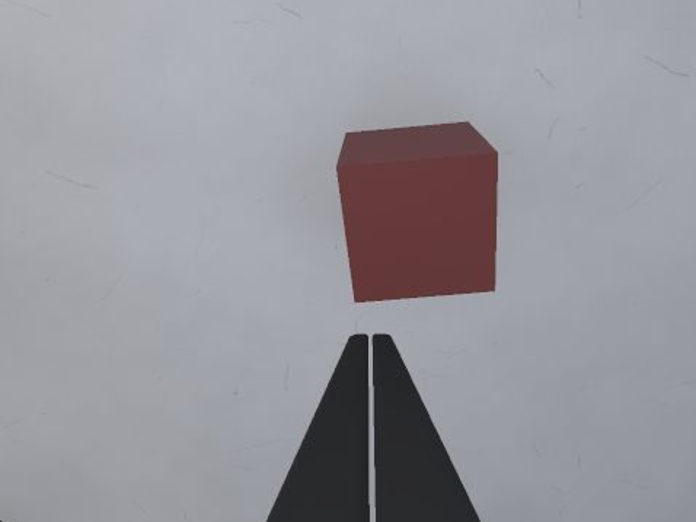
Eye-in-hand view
which is nearer, the cube near (420, 211) or pixel (658, 268)
(A) pixel (658, 268)
(B) the cube near (420, 211)
=> (B) the cube near (420, 211)
Using depth, how far is pixel (519, 420) from the cube near (420, 211)?
(A) 23.5 cm
(B) 12.9 cm
=> (B) 12.9 cm
Find the distance between pixel (519, 420) and the camera.
(A) 7.8 cm
(B) 19.3 cm
(C) 30.5 cm
(D) 12.2 cm
=> (B) 19.3 cm
Tell me the distance between the camera and pixel (44, 284).
(A) 58.0 cm
(B) 31.7 cm
(C) 17.3 cm
(D) 9.4 cm
=> (C) 17.3 cm
Of pixel (262, 22) and pixel (370, 316), which is a longer way from the camera?
(A) pixel (370, 316)
(B) pixel (262, 22)
=> (A) pixel (370, 316)
Please tell me whether pixel (431, 58) or pixel (354, 179) is farther from the camera.
(A) pixel (354, 179)
(B) pixel (431, 58)
=> (B) pixel (431, 58)
Can you measure pixel (262, 22) to pixel (370, 316)?
(A) 16.5 cm
(B) 10.4 cm
=> (B) 10.4 cm
what is distance between pixel (44, 284) and pixel (431, 58)
(A) 15.5 cm
(B) 25.0 cm
=> (A) 15.5 cm
